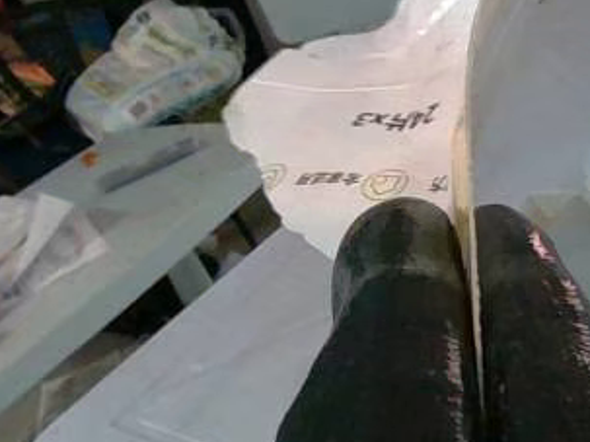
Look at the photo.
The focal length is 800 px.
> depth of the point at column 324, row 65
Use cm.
Maybe 17.6 centimeters.
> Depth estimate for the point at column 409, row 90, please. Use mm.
Close to 152 millimeters.
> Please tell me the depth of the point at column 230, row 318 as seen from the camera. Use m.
Approximately 0.332 meters.
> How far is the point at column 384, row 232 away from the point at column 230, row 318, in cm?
My estimate is 24.7 centimeters.
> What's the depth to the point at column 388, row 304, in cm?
It's roughly 7.2 centimeters from the lens.
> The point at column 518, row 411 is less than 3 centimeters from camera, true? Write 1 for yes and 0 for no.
0
